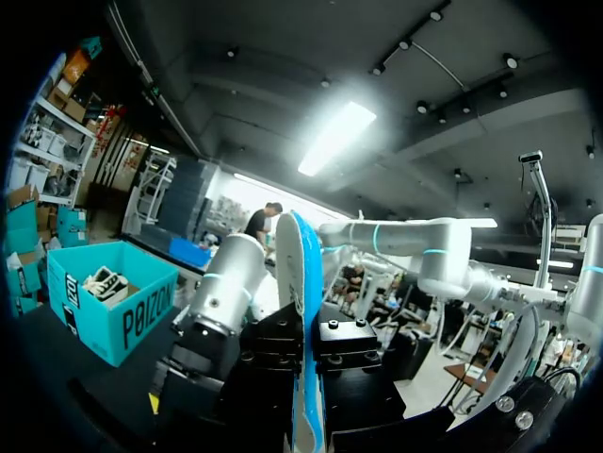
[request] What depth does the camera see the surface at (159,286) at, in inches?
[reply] 17.6in
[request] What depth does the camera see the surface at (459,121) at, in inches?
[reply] 51.1in
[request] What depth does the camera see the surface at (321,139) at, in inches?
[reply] 82.4in
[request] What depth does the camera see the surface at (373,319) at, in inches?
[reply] 85.1in
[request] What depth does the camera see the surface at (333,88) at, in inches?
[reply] 73.7in
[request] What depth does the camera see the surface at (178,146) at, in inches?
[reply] 141.3in
